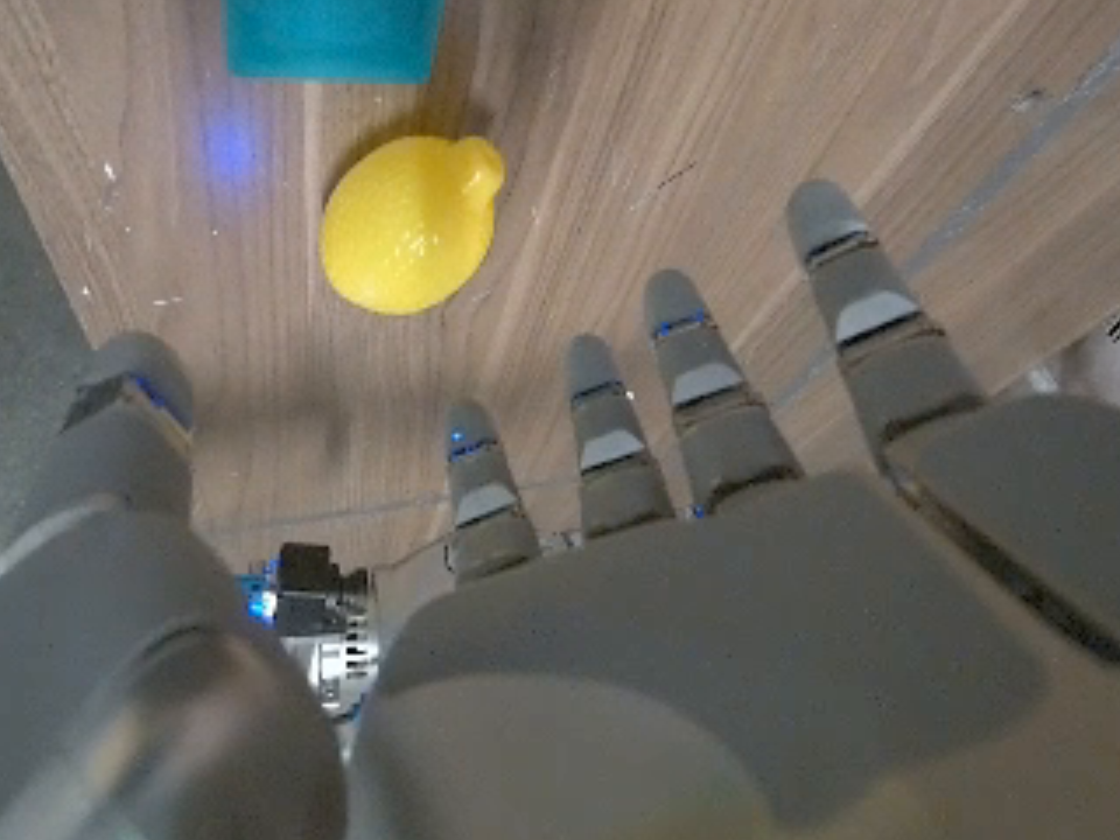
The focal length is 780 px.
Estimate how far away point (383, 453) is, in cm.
56.0
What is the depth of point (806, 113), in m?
0.346
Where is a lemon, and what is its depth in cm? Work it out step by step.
Pixel: (407, 232)
Opposite edges: (323, 225), (491, 225)
Size in pixels = 491 - 323 = 168 px
True size ≈ 6.5 cm
Depth = focal length * true size / size in pixels = 780 * 6.5 / 168 = 30.2 cm
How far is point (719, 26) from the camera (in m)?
0.294
